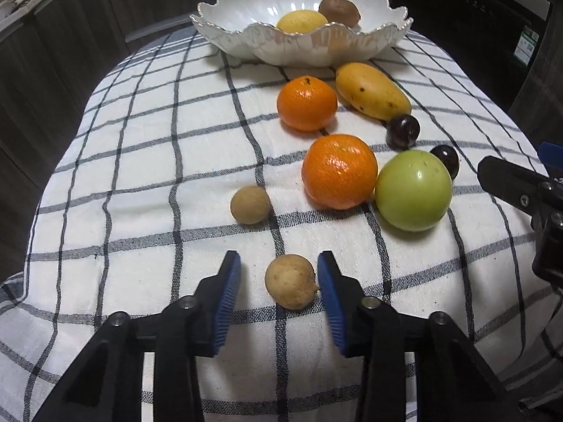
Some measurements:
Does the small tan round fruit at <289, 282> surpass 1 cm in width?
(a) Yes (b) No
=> a
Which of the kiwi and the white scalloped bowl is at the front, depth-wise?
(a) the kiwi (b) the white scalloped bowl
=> b
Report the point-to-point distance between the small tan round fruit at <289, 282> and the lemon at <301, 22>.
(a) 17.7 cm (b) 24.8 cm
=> b
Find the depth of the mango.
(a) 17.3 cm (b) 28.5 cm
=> a
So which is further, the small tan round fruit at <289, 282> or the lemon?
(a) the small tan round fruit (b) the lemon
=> b
